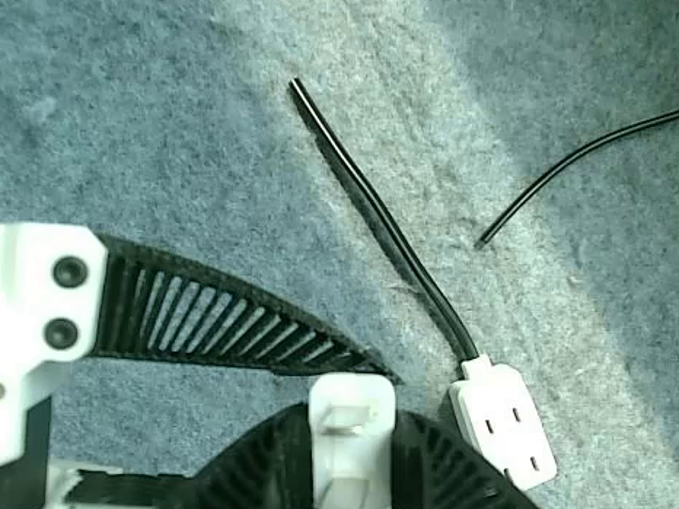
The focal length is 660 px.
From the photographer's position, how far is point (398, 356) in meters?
0.265

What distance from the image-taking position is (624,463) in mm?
278

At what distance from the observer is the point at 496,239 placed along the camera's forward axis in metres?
0.268

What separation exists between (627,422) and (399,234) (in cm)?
13.4

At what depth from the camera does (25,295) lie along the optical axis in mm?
106

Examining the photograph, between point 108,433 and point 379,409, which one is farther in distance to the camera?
point 108,433

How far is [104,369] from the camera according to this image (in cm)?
25.7

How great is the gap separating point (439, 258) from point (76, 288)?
0.580 ft

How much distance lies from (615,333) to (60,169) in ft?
0.758

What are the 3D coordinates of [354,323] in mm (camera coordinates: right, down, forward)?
(6, 28, 263)

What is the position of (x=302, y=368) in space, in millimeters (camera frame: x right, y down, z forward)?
(-8, 25, 144)

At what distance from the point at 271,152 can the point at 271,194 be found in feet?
0.052

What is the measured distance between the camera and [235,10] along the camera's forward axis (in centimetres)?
25.5

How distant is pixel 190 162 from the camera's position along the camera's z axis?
0.839ft

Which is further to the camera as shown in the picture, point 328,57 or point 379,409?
point 328,57

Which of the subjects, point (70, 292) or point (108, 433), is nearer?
point (70, 292)

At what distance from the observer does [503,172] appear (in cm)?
26.7

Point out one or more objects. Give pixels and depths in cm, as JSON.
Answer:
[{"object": "white socket", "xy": [503, 430], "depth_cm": 25.2}]
